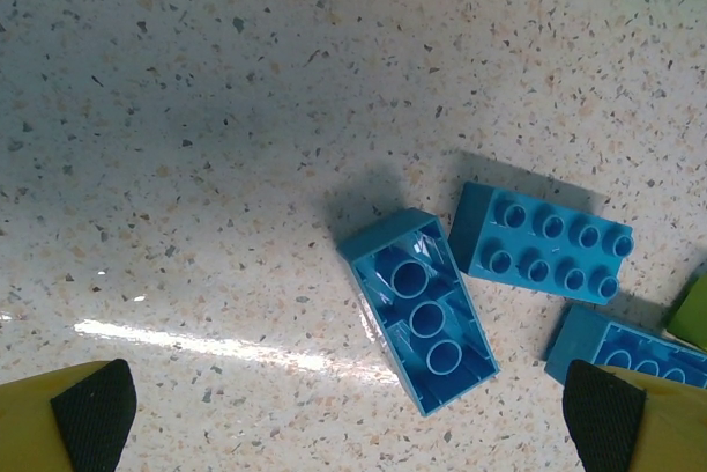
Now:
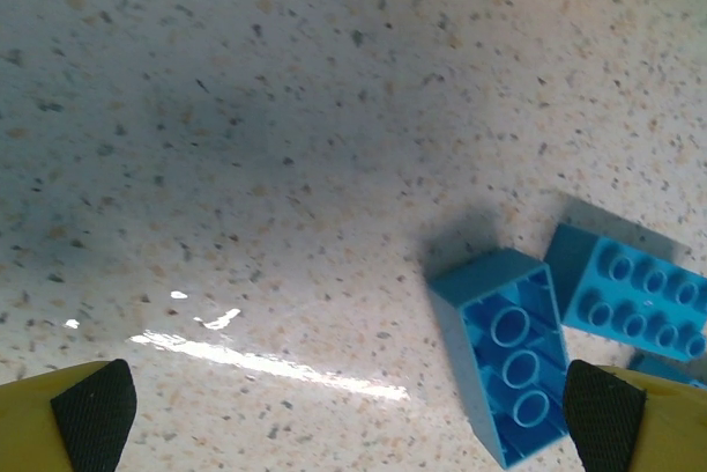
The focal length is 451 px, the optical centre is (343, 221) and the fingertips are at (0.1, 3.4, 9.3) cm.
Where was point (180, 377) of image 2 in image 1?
[111, 348]
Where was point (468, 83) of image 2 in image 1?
[353, 57]
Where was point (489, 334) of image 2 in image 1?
[390, 288]
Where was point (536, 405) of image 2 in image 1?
[449, 353]
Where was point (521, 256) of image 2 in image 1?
[420, 213]
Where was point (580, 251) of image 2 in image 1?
[481, 205]
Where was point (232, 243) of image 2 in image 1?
[144, 222]
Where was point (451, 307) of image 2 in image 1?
[348, 264]
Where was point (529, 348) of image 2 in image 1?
[433, 299]
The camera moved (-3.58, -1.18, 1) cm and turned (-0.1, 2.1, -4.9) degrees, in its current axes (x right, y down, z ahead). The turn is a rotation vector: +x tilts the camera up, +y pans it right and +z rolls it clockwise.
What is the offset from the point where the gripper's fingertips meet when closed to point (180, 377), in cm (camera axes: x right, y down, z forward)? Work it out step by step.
Same point in image 1: (111, 348)
Lens distortion: small
Without the rotation = (111, 348) rotated by (0.1, -2.1, 4.9) degrees = (80, 328)
Disparity in x = 80 - 180 = -100 px
Pixels from centre = 80 - 343 = -263 px
Depth = (focal length * move right - pixels from centre * move ahead) / disparity = (451 * (-3.58) - (-263) * 1) / (-100) = (-1614.58 - (-263)) / (-100) = -1351.58 / (-100) = 13.5 cm
Right of the camera = (x - centre x) * depth / focal length = (180 - 343) * 13.5 / 451 = -4.9 cm
Down from the camera = (y - centre y) * depth / focal length = (377 - 221) * 13.5 / 451 = 4.7 cm
From the fingertips = (right, down, depth) - fingertips = (-4.9, 4.7, 13.5) - (0.1, 3.4, 9.3) = (-5.0, 1.3, 4.2) cm
Between the fingers? no
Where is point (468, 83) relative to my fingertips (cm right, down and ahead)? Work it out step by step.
Same point in image 1: (353, 57)
Lens distortion: small
Without the rotation = (353, 57) rotated by (0.1, -2.1, 4.9) degrees = (350, 57)
Disparity in x = 350 - 468 = -118 px
Pixels from centre = 350 - 343 = 7 px
Depth = (focal length * move right - pixels from centre * move ahead) / disparity = (451 * (-3.58) - 7 * 1) / (-118) = (-1614.58 - 7) / (-118) = -1621.58 / (-118) = 13.7 cm
Right of the camera = (x - centre x) * depth / focal length = (468 - 343) * 13.7 / 451 = 3.8 cm
Down from the camera = (y - centre y) * depth / focal length = (83 - 221) * 13.7 / 451 = -4.2 cm
From the fingertips = (right, down, depth) - fingertips = (3.8, -4.2, 13.7) - (0.1, 3.4, 9.3) = (3.7, -7.6, 4.4) cm
Between the fingers? no
